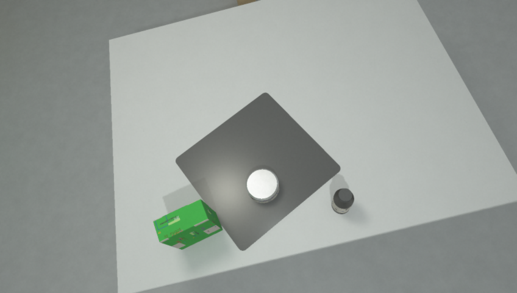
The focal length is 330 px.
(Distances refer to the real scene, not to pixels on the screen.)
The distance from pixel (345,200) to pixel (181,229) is 36.6 cm.
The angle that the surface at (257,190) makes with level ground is 0 deg.
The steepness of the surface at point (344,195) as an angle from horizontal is 0 deg.
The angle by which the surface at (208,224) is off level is 90 deg.
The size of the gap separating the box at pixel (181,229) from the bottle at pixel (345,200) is 28.3 cm.
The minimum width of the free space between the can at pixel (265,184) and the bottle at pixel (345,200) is 13.7 cm.
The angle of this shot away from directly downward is 24 deg.
